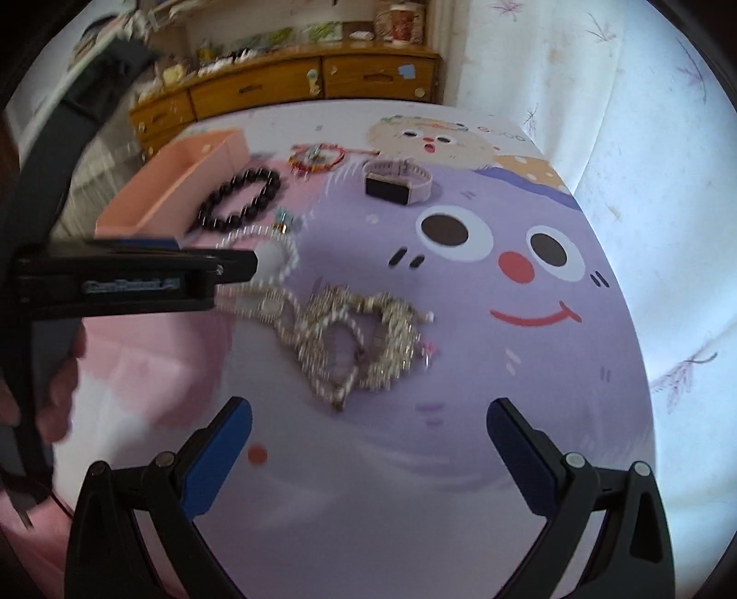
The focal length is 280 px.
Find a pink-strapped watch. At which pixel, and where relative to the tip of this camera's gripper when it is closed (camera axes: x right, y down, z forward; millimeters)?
(396,184), offset (22, -149, 91)

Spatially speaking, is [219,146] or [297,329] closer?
[297,329]

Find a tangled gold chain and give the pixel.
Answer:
[318, 332]

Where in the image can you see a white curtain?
[599,92]

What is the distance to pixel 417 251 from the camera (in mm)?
210

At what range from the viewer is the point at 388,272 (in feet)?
0.657

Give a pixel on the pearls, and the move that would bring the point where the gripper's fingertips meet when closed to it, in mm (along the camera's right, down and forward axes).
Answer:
(292, 258), offset (-60, -81, 78)

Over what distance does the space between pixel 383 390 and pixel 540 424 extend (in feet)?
0.340

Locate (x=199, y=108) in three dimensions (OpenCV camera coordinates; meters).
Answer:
(-0.614, -0.754, 0.663)

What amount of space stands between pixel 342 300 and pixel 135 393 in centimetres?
17.6

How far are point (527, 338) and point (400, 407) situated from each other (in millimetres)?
101

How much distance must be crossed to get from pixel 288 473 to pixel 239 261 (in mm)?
120

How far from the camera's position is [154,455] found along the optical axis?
0.132 meters

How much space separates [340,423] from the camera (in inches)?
5.91

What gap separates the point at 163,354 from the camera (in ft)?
0.552

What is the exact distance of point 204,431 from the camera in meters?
0.078

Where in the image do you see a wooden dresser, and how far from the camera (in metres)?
(300, 83), 0.637 metres

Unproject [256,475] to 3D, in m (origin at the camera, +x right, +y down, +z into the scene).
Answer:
(-0.065, 0.090, 0.134)

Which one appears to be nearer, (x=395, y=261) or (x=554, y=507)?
(x=554, y=507)

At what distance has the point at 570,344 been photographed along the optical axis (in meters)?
0.170

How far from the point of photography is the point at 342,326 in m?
0.179
